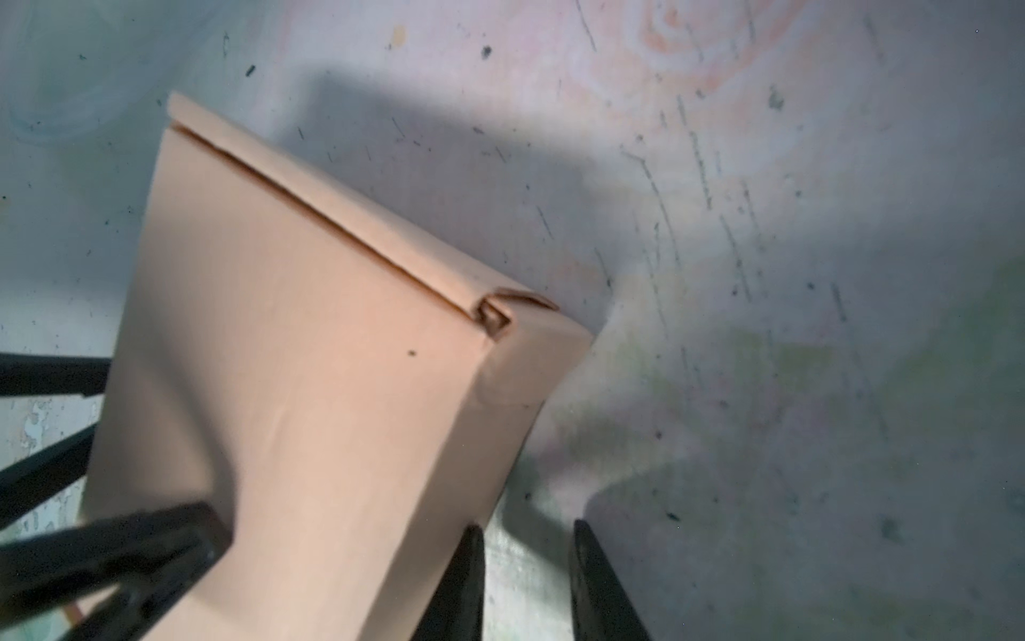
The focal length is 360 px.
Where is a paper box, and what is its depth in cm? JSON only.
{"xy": [305, 361], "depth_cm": 7.6}
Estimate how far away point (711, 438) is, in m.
0.086
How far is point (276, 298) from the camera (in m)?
0.079
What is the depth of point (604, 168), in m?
0.093
